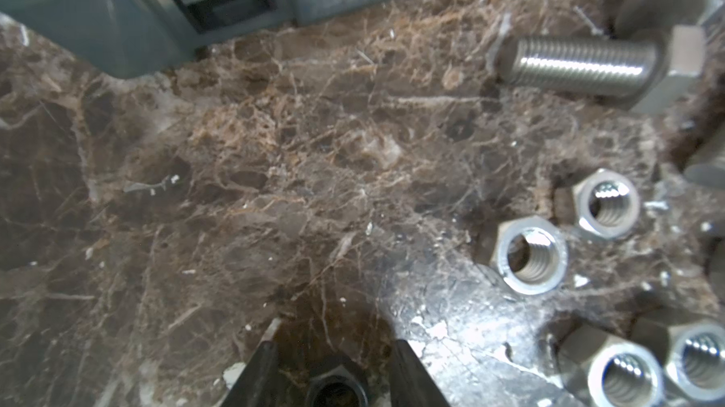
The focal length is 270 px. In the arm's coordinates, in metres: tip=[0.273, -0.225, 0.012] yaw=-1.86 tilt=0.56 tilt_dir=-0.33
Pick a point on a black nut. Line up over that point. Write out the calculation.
Black nut: at (336, 398)
Spot straight below the gripper: (333, 356)
Gap right in the picture ~ 0.001 m
Gap up in the picture ~ -0.015 m
Picture right, in the arm's axes = (cos(yaw), sin(yaw)) = (cos(-1.86), sin(-1.86)) = (-0.285, -0.958)
Picture up, in the arm's axes = (-sin(yaw), cos(yaw)) = (0.958, -0.285)
Move = gap right * picture right + gap up * picture up = 0.001 * (-0.285, -0.958) + (-0.015) * (0.958, -0.285) = (-0.015, 0.003) m
New position = tip + move = (0.273, -0.225) + (-0.015, 0.003) = (0.258, -0.222) m
Length of the move = sqrt((-0.015)**2 + 0.003**2) = 0.015 m
Lined up before the move (within 0.02 m)? 0.015 < 0.02, so yes
